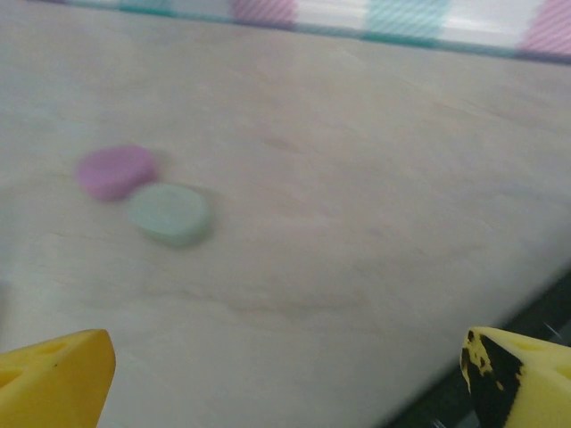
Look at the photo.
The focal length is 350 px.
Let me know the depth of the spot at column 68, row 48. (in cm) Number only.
42.1
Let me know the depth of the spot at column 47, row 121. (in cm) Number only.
34.7
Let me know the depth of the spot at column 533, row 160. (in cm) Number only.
29.6
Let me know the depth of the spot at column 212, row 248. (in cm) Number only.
26.0
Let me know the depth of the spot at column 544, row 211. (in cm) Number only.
26.7
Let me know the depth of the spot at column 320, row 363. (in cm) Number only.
21.2
